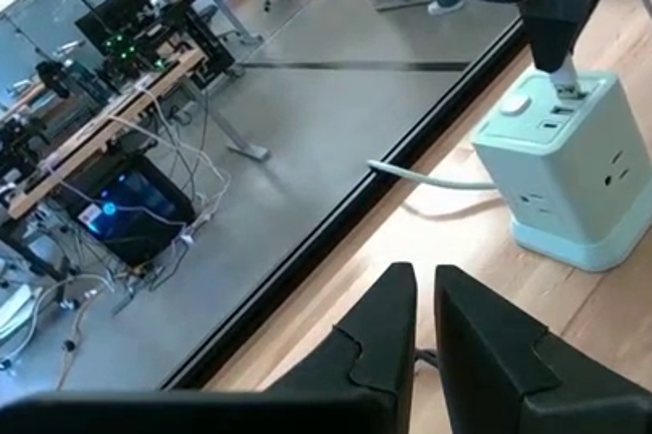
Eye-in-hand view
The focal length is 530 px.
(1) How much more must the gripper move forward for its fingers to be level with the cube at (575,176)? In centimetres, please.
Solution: 15.6
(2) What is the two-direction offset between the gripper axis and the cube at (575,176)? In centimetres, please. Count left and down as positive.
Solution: [-9.0, 2.6]
